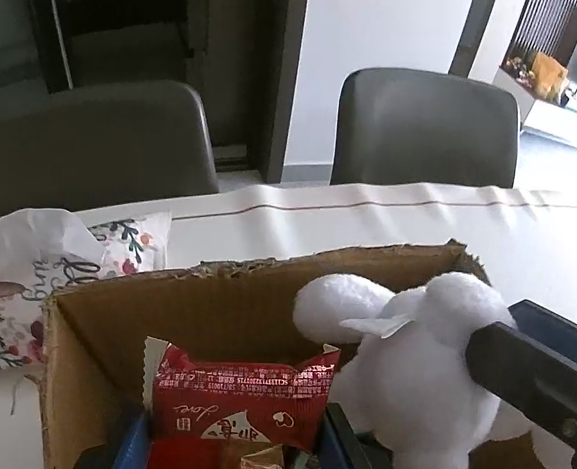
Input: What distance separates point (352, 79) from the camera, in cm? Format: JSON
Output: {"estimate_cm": 47.2}
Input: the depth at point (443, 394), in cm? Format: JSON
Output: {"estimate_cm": 9.7}
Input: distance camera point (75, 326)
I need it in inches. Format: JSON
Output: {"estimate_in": 7.0}
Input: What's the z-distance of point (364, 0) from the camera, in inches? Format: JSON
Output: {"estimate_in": 42.1}
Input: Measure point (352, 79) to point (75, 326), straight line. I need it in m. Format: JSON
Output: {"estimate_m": 0.428}
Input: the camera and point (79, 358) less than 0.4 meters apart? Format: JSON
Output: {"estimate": true}
